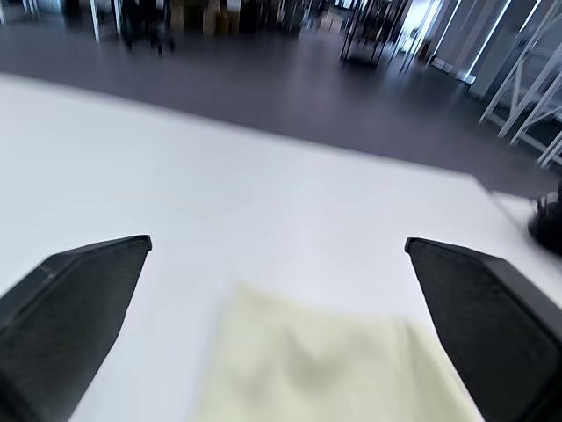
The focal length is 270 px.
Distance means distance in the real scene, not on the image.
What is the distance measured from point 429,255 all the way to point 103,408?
17.5 centimetres

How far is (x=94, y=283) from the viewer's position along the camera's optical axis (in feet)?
0.225

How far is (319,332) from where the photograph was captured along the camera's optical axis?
196 millimetres

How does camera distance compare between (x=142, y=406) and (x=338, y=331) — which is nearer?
(x=142, y=406)

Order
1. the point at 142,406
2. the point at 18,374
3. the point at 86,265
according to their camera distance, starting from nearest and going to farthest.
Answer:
the point at 18,374 < the point at 86,265 < the point at 142,406

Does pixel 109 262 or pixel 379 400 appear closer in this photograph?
pixel 109 262

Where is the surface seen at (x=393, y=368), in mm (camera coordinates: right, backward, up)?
(79, -187, -100)

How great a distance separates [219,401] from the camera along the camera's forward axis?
15.4 centimetres

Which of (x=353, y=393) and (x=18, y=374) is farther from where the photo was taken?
(x=353, y=393)

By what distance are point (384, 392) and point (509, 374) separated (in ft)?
0.472

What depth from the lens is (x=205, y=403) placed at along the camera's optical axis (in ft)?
0.497

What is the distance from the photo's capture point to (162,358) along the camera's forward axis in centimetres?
16.4

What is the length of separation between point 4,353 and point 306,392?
160 millimetres

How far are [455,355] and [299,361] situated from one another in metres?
0.124

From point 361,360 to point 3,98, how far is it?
0.565 meters

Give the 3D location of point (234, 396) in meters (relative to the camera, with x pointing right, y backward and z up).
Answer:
(-0.027, -0.156, -0.100)

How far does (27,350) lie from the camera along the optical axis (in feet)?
0.155

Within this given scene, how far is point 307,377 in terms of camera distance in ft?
0.563

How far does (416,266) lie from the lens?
9.6 cm

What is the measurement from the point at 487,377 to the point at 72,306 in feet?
0.316

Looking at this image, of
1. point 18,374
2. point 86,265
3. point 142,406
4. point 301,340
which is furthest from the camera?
point 301,340

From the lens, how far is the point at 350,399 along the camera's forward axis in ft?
0.550

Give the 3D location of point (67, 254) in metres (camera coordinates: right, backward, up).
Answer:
(-0.051, -0.064, -0.007)
